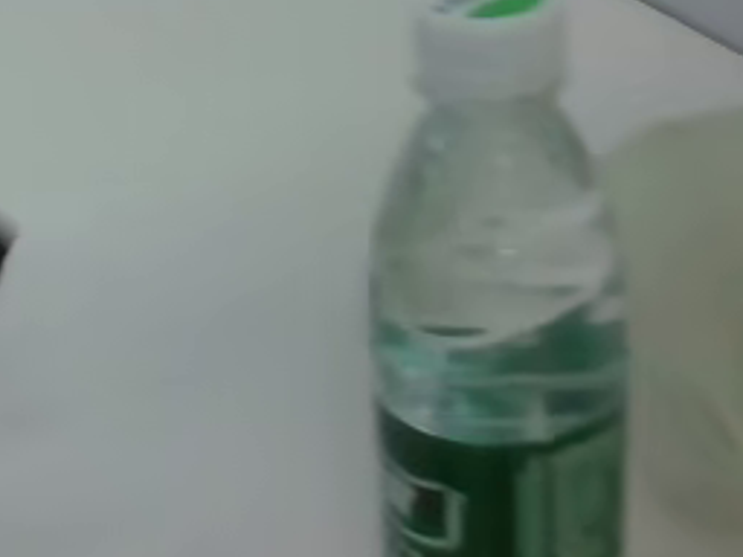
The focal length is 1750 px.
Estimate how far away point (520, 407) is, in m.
0.387
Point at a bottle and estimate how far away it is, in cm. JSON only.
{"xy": [497, 349], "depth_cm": 38.3}
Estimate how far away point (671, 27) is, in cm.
76.7
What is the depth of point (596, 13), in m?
0.792
